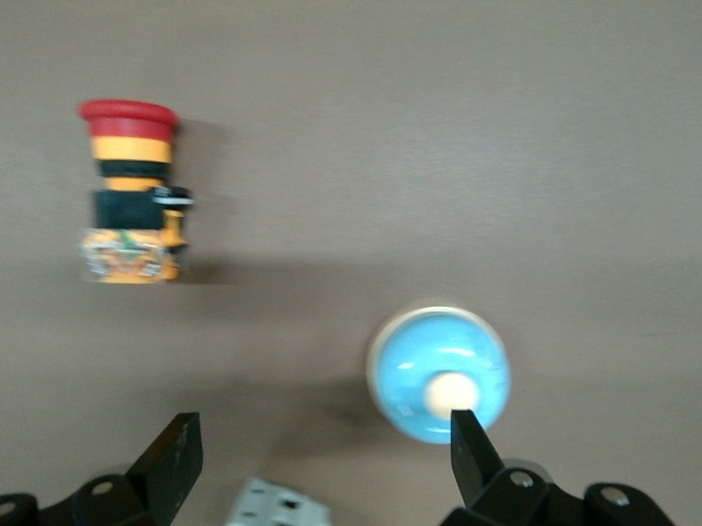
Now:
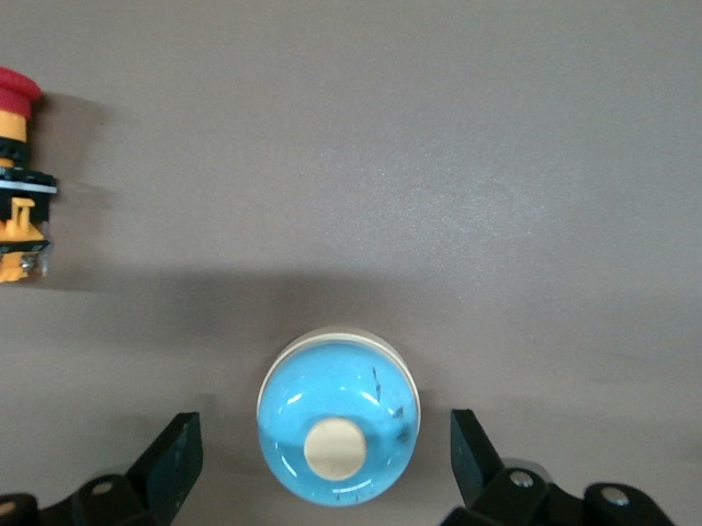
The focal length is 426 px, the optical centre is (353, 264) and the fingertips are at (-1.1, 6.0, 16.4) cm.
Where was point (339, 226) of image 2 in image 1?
[428, 217]
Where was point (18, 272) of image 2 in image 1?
[173, 271]
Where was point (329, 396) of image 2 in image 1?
[438, 356]
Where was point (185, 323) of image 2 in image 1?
[303, 306]
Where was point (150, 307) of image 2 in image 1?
[273, 294]
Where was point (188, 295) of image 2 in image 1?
[302, 282]
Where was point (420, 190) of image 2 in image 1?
[494, 183]
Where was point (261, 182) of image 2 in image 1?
[358, 184]
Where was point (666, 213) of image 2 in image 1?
out of view
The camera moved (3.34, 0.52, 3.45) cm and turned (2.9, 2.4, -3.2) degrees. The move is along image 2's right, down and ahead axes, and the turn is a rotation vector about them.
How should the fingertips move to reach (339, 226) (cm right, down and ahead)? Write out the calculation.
Match in image 1: (428, 217)
Lens distortion: small
With the camera's turn undone = (428, 217) rotated by (-2.9, -2.4, 3.2) degrees = (411, 243)
Disparity in x = 411 - 339 = 72 px
Pixels from centre = 411 - 353 = 58 px
Depth = (focal length * move right - pixels from centre * move ahead) / disparity = (426 * 3.34 - 58 * 3.45) / 72 = (1422.84 - 200.1) / 72 = 1222.74 / 72 = 17.0 cm
Right of the camera = (x - centre x) * depth / focal length = (339 - 353) * 17.0 / 426 = -0.6 cm
Down from the camera = (y - centre y) * depth / focal length = (226 - 264) * 17.0 / 426 = -1.5 cm
From the fingertips = (right, down, depth) - fingertips = (-0.6, -1.5, 17.0) - (-1.1, 6.0, 16.4) = (0.5, -7.5, 0.6) cm
Between the fingers? no
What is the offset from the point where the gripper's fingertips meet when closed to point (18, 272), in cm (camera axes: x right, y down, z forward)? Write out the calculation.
Match in image 1: (173, 271)
Lens distortion: small
With the camera's turn undone = (173, 271) rotated by (-2.9, -2.4, 3.2) degrees = (151, 282)
Disparity in x = 151 - 18 = 133 px
Pixels from centre = 151 - 353 = -202 px
Depth = (focal length * move right - pixels from centre * move ahead) / disparity = (426 * 3.34 - (-202) * 3.45) / 133 = (1422.84 - (-696.9)) / 133 = 2119.74 / 133 = 15.9 cm
Right of the camera ~ -12.7 cm
Down from the camera ~ 0.3 cm
From the fingertips = (right, down, depth) - fingertips = (-12.7, 0.3, 15.9) - (-1.1, 6.0, 16.4) = (-11.6, -5.7, -0.5) cm
Between the fingers? no
